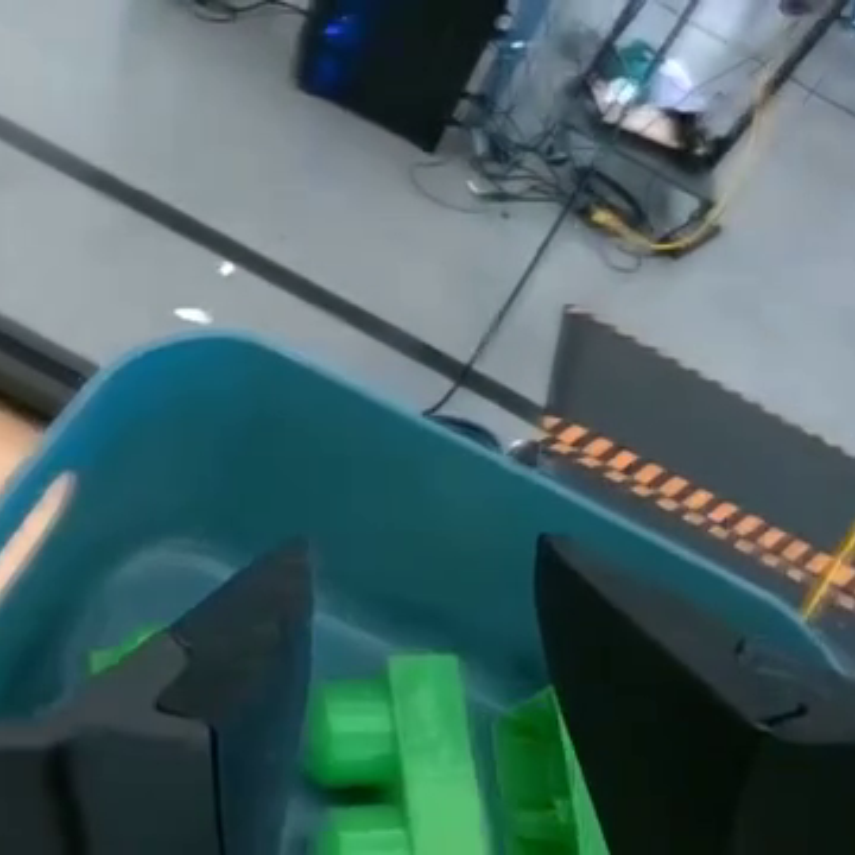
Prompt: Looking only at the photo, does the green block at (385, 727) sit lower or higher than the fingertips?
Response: lower

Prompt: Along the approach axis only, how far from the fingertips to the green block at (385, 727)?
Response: 55 mm

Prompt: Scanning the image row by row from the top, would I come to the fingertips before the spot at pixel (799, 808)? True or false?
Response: true

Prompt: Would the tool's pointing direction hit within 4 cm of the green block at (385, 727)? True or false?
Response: false

